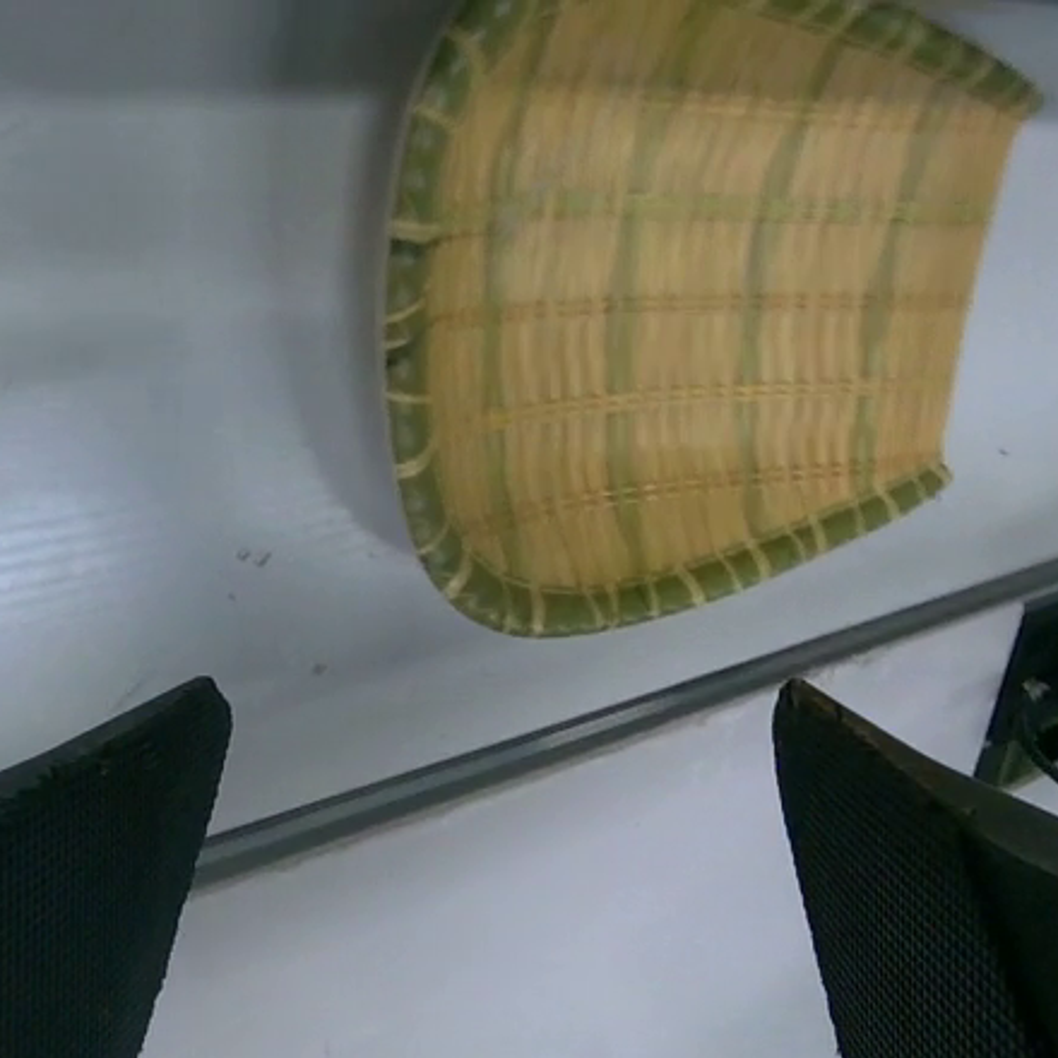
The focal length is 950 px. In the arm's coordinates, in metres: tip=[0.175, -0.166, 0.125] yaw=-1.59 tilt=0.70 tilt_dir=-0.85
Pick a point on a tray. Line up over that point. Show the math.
Tray: at (688, 301)
Spot straight below the gripper: (270, 489)
Error right in the image: about 0.124 m
Error up in the image: about 0.038 m
Image right, in the arm's axes = (cos(yaw), sin(yaw)) = (cos(-1.59), sin(-1.59)) = (-0.019, -1.000)
Image up, in the arm's axes = (-sin(yaw), cos(yaw)) = (1.000, -0.019)
Move = error right * image right + error up * image up = 0.124 * (-0.019, -1.000) + 0.038 * (1.000, -0.019) = (0.036, -0.125) m
Goal = tip + move = (0.175, -0.166) + (0.036, -0.125) = (0.211, -0.291) m
Distance to move = sqrt(0.036^2 + (-0.125)^2) = 0.130 m
Lined up before moving (within 0.02 m)? 0.130 >= 0.02, so no
